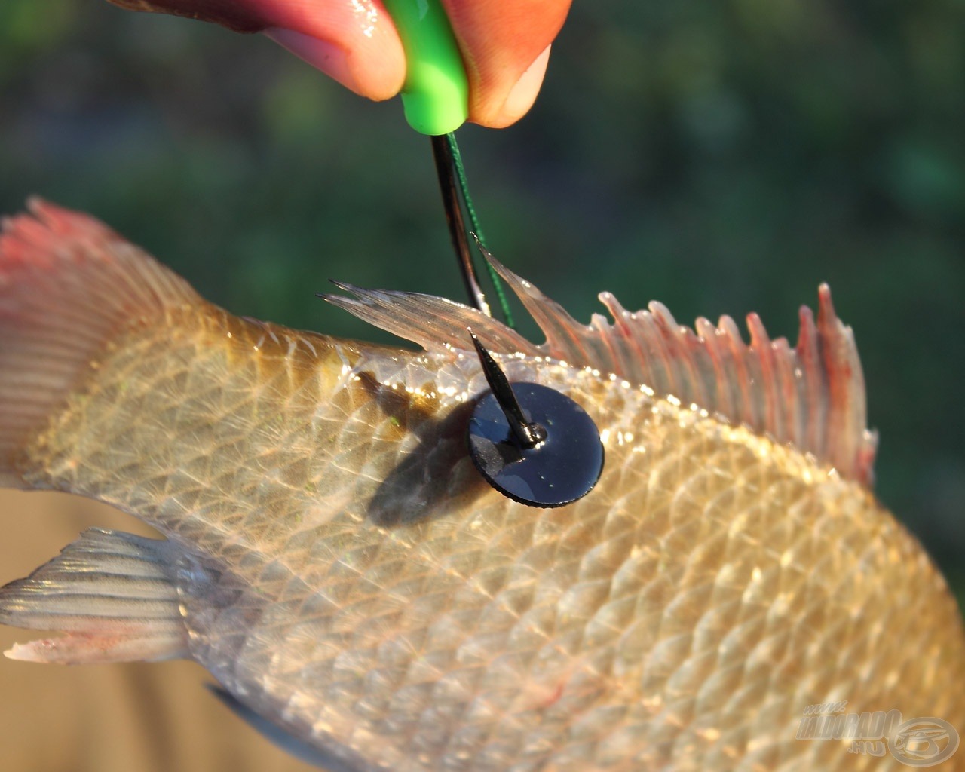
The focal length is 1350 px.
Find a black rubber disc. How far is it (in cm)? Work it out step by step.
Position in the image: (543, 461)
Opposite edges: (469, 422), (600, 472)
Size in the image = √((600 − 469)² + (472 − 422)²) = 140 px
True size ≈ 1.8 cm
Depth = focal length × true size / size in the image = 1350 × 1.8 / 140 = 17.4 cm
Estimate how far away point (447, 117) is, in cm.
17.1
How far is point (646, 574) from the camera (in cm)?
18.7
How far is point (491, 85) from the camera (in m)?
0.171
